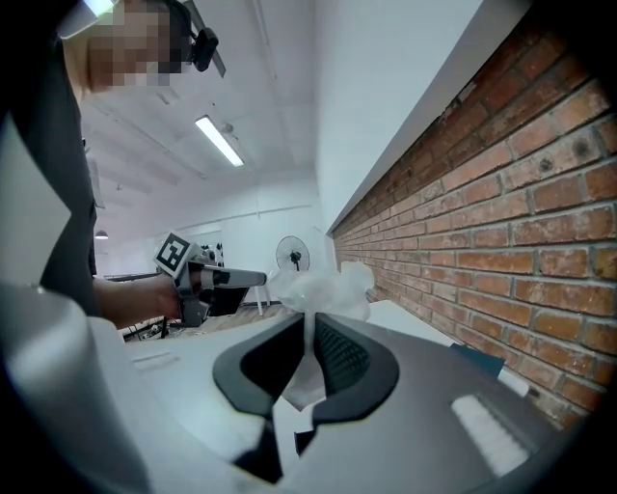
If you stretched a string from point (189,177) straight to point (244,150), how long would it be?
219 centimeters.
If you stretched a string from point (303,157) straight to point (306,168), how long would it be?
28 centimeters.
If you stretched a string from point (292,166) straight to point (183,219), how long would it be?
332 centimeters.
